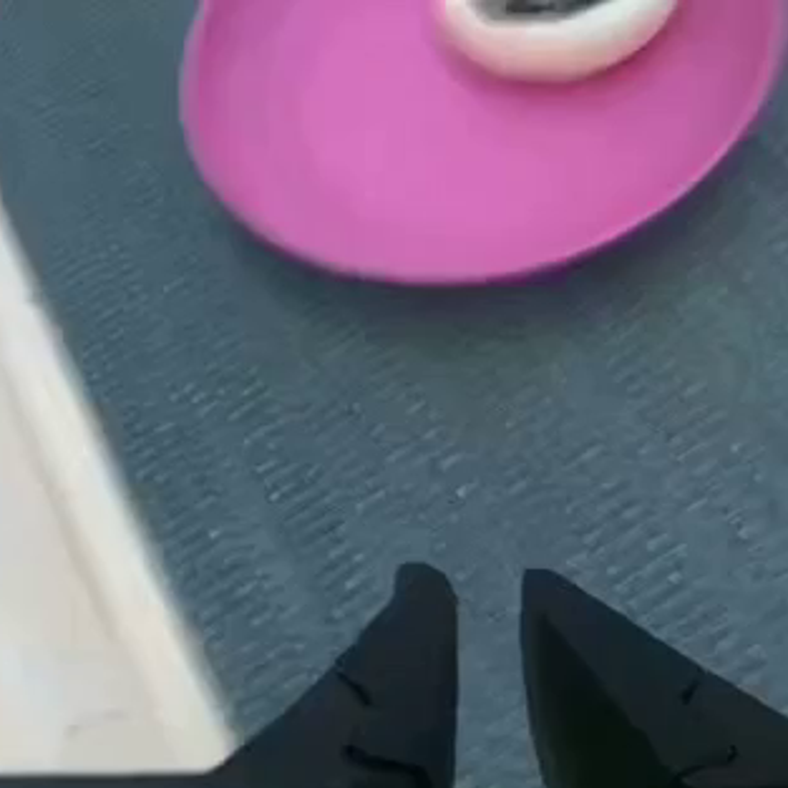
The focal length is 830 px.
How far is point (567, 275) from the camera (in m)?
0.258
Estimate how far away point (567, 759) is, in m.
0.085
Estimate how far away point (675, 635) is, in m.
0.217
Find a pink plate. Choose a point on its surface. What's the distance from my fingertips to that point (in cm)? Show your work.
Where the fingertips would meet: pixel (489, 599), depth ≈ 10.9 cm
Pink plate: pixel (419, 172), depth ≈ 27.5 cm
Ahead = object depth - fingertip depth = 27.5 - 10.9 = 16.6 cm
Right of the fingertips ≈ -0.7 cm
Down from the fingertips ≈ -11.5 cm
Straight-line distance = sqrt(ahead^2 + right^2 + down^2) = sqrt(16.6^2 + (-0.7)^2 + (-11.5)^2) = 20.2 cm
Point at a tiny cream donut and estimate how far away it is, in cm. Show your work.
Location: (537, 39)
Edge pixels: (451, 40), (648, 40)
Span in pixels = 648 - 451 = 197 px
Actual span ≈ 6.2 cm
Distance = focal length * actual span / span in pixels = 830 * 6.2 / 197 = 26.1 cm
